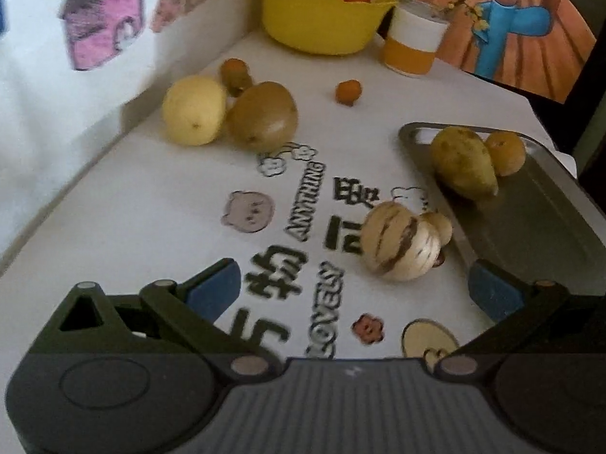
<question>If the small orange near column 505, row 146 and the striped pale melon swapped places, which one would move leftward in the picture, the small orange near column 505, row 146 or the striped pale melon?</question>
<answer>the small orange</answer>
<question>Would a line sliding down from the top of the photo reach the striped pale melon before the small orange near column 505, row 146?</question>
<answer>no</answer>
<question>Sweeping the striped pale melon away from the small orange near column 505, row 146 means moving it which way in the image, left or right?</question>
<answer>left</answer>
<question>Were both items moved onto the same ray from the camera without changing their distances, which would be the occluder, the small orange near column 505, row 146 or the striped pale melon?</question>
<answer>the striped pale melon</answer>
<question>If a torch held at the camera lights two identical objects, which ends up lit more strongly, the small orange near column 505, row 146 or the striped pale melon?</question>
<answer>the striped pale melon</answer>
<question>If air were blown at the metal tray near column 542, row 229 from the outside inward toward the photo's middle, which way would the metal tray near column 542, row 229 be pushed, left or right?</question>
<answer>left</answer>
